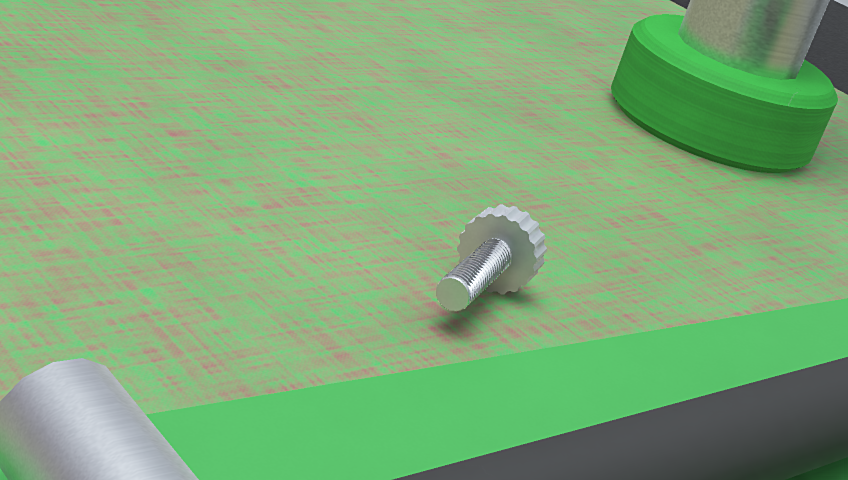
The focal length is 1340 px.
point (648, 227) depth estimate = 46 centimetres
point (622, 24) depth estimate = 69 centimetres
the bolt at (493, 257) depth estimate = 37 centimetres
point (730, 410) depth estimate = 31 centimetres
point (564, 337) depth estimate = 37 centimetres
point (641, 95) depth estimate = 55 centimetres
